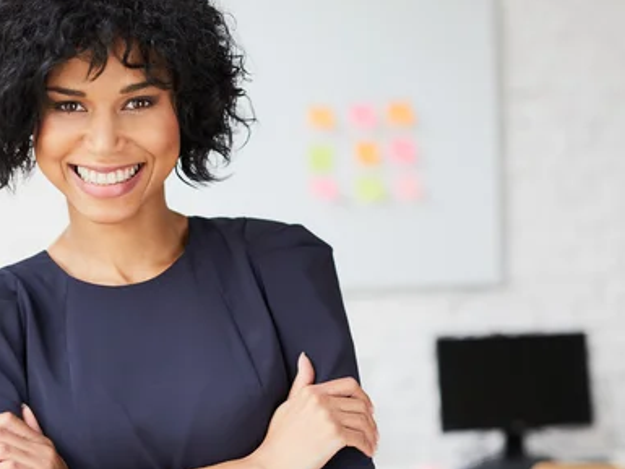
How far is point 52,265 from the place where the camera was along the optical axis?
1.32 m

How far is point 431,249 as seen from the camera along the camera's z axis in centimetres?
387

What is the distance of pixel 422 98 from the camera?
385 centimetres

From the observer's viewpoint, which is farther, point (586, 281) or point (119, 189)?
point (586, 281)

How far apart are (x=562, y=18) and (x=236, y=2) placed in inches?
44.8

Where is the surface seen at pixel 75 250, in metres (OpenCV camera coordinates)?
(-0.28, 0.02, 1.33)

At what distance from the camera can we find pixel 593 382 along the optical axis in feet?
13.1

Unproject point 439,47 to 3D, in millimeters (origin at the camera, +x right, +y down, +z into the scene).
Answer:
(426, -628, 3849)

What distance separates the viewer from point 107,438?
1.22m

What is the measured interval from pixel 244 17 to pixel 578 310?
153 cm

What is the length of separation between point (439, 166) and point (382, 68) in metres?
0.38

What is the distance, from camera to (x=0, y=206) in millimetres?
3590

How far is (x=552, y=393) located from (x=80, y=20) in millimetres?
2929

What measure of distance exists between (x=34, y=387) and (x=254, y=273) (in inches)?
11.3

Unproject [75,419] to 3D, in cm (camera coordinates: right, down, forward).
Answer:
(-26, 20, 123)

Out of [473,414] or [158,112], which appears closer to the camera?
[158,112]

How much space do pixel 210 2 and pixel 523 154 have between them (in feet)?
9.01

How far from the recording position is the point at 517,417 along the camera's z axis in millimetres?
3765

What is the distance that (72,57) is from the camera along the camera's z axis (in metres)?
1.19

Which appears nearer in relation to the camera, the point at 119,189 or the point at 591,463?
the point at 119,189

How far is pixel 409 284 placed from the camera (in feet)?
12.6
